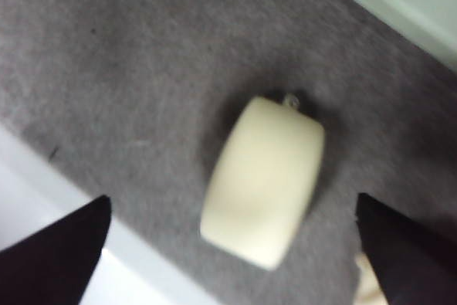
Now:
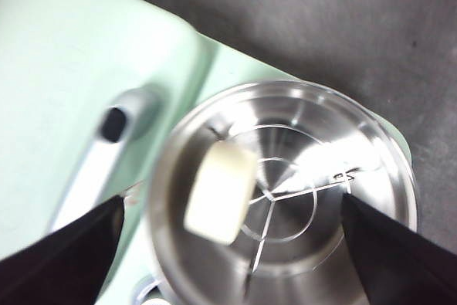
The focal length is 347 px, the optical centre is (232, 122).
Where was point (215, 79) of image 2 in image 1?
out of view
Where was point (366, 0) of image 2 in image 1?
out of view
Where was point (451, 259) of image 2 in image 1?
on the gripper
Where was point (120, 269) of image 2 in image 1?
out of view
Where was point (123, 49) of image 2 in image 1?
out of view
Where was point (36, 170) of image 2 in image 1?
out of view
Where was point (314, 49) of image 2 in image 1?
out of view
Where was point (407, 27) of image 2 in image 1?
out of view
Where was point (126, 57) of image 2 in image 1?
out of view
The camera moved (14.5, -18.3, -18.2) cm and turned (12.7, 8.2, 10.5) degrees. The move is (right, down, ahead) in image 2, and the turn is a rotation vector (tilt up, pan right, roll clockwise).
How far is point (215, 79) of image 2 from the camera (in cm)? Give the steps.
Match in image 1: out of view, so can't triangulate
Estimated depth: about 27.3 cm
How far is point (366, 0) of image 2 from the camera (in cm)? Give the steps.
Match in image 1: out of view, so can't triangulate
Estimated depth: about 33.0 cm
